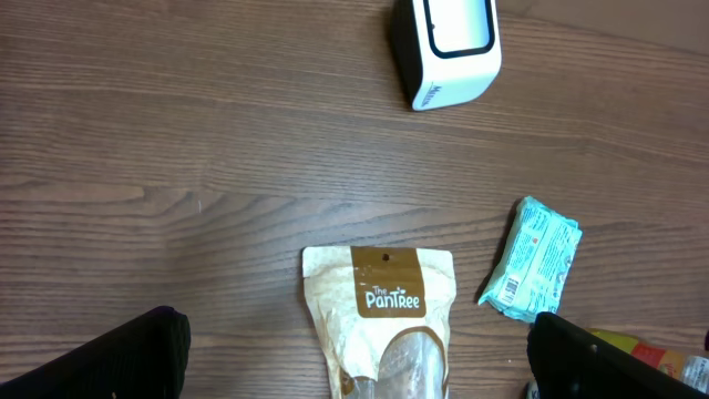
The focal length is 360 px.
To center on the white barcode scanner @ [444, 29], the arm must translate right.
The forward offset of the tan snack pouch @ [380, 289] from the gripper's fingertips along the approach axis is 0.178 metres.
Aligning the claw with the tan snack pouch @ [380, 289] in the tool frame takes 0.022 metres right and 0.137 metres down.
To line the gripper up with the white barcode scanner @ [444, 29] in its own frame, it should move 0.081 metres right and 0.069 metres up.
